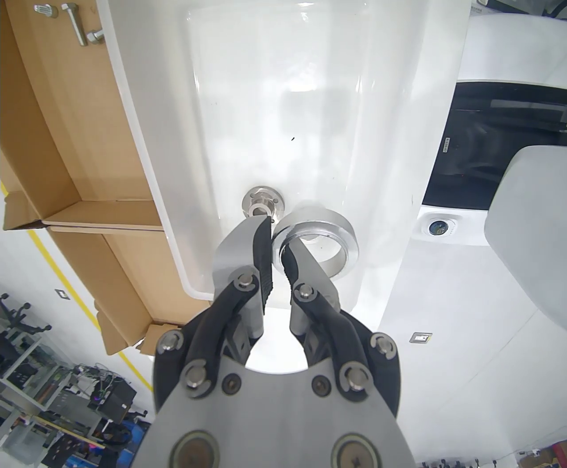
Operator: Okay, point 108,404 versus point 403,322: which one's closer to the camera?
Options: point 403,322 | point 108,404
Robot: point 403,322
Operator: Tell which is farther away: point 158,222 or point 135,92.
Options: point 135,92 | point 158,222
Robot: point 158,222
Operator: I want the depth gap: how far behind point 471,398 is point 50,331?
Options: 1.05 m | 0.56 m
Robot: 0.56 m
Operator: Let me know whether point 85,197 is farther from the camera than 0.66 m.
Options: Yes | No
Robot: No
